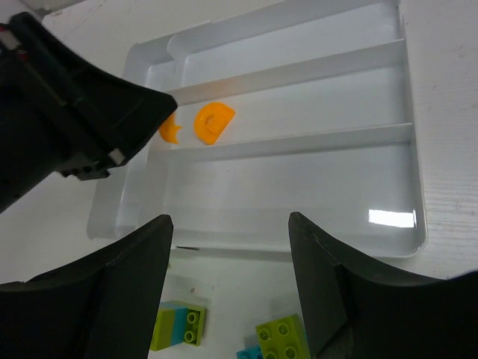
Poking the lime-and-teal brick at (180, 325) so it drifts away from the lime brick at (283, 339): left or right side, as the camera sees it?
Right
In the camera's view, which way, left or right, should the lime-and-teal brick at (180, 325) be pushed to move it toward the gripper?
Right
